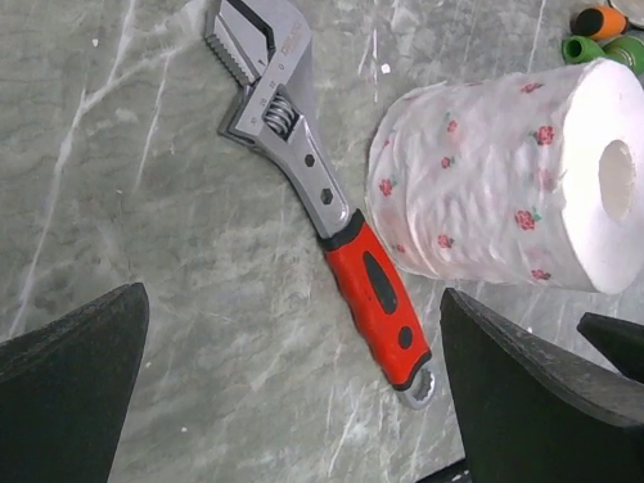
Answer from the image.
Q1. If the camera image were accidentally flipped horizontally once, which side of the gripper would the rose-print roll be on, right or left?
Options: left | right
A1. left

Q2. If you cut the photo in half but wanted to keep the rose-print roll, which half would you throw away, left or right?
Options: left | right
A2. left

